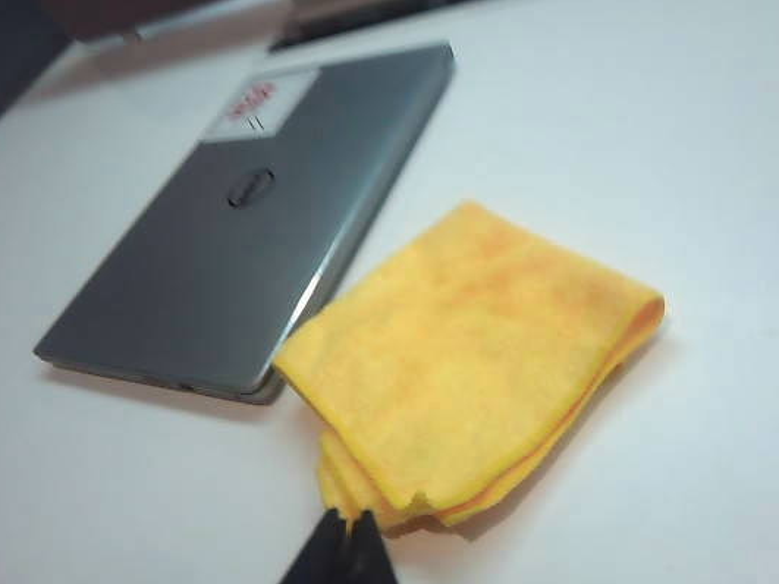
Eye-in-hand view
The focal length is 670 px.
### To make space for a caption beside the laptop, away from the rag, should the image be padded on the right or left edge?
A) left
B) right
A)

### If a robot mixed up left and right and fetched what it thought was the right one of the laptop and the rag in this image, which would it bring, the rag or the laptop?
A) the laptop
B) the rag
A)

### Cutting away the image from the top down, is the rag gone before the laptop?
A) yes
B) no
B)

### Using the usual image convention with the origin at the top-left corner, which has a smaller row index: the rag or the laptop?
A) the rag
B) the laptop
B)

